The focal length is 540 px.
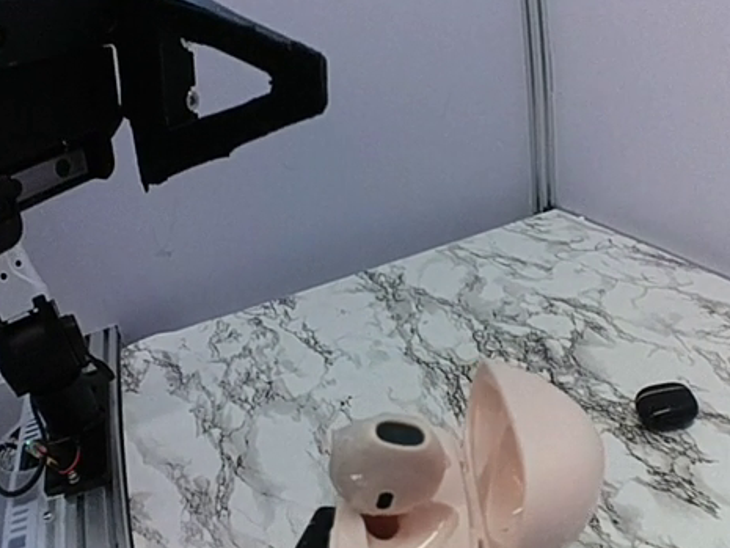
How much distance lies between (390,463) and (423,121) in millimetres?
763

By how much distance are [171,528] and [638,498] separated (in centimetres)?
35.6

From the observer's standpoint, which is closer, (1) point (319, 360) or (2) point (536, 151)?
(1) point (319, 360)

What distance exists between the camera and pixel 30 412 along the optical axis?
1.768 feet

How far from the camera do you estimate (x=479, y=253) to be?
75.5 cm

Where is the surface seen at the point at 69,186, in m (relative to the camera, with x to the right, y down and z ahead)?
(-0.097, -0.028, 0.157)

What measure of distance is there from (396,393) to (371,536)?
1.441 feet

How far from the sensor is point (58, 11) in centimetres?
12.4

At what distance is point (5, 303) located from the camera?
16.00 inches

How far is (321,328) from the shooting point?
2.076 ft

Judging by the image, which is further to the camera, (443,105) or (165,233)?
(443,105)

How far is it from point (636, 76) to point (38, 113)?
0.742 meters

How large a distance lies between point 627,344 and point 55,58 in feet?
1.756

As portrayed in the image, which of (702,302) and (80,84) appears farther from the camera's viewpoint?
(702,302)

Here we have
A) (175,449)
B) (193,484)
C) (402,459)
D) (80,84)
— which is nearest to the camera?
(402,459)

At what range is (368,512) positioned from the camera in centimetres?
7.4

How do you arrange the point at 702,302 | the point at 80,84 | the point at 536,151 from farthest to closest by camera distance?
1. the point at 536,151
2. the point at 702,302
3. the point at 80,84

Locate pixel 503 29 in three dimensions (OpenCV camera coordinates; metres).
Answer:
(0.220, -0.394, 0.789)

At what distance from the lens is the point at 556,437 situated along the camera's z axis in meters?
0.066

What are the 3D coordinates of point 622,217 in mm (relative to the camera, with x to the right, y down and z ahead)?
(397, -86, 768)

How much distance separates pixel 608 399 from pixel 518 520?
438mm

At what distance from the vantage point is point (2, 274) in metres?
0.403

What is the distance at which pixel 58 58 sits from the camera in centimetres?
13.3
